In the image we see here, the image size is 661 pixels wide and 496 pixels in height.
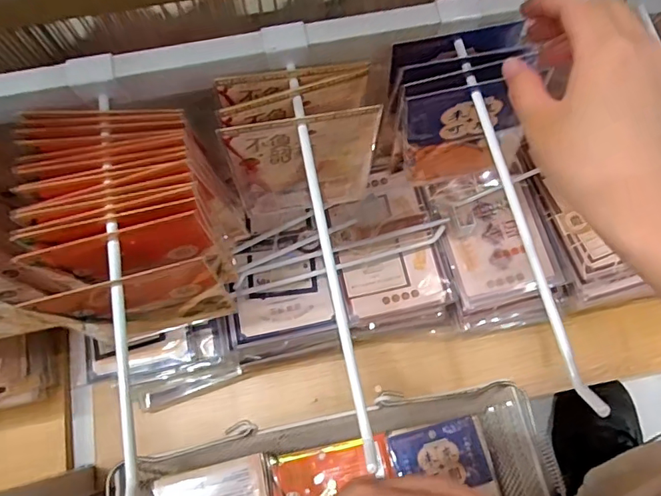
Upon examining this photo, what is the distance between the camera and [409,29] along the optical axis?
0.31 meters

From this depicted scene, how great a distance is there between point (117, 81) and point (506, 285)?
0.41 m

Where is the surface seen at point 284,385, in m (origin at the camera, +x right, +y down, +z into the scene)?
(-0.054, 0.161, 0.586)

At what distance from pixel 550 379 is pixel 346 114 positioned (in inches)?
17.09

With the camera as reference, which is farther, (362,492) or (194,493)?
(194,493)

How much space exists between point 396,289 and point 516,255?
13.5 cm

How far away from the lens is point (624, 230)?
212 millimetres

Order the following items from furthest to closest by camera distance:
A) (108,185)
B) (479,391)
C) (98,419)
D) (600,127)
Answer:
(98,419) → (479,391) → (108,185) → (600,127)

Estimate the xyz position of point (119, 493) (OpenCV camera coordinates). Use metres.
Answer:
(-0.176, 0.206, 0.422)

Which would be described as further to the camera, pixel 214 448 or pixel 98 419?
pixel 98 419

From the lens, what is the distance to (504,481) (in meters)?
0.47

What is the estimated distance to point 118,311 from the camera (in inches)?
11.10

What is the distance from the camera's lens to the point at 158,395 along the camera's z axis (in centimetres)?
55.7

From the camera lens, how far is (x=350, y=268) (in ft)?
1.78

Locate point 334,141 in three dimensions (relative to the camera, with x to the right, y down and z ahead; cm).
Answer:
(0.3, -7.2, 33.4)

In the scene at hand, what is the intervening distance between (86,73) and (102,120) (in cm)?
2.8

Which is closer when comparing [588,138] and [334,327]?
[588,138]

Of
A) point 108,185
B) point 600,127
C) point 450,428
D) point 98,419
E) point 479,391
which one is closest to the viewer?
point 600,127

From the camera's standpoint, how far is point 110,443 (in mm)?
563

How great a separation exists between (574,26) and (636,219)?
9.5 cm

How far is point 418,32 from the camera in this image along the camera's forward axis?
315 mm

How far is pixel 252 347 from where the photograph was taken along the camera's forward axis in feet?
1.72

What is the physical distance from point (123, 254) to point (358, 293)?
11.20 inches
